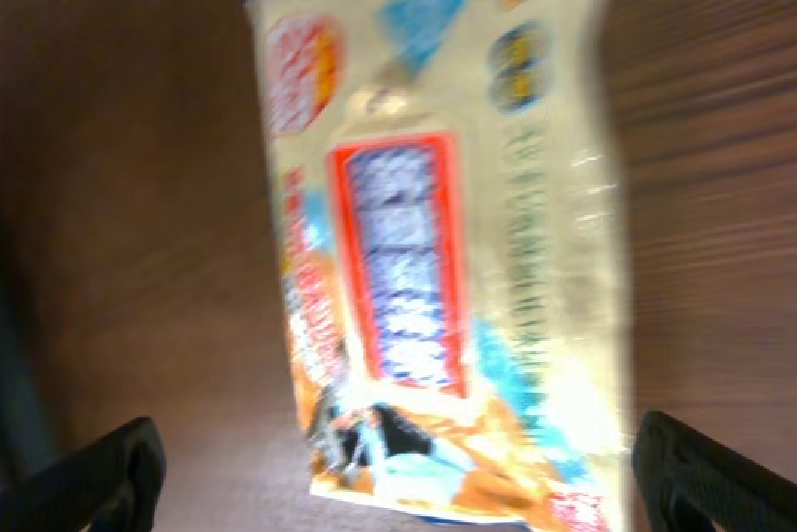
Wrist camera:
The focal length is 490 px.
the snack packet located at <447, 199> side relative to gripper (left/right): right
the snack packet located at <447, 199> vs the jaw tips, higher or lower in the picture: higher
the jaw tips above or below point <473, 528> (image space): above
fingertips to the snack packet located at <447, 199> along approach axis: 10.0 centimeters
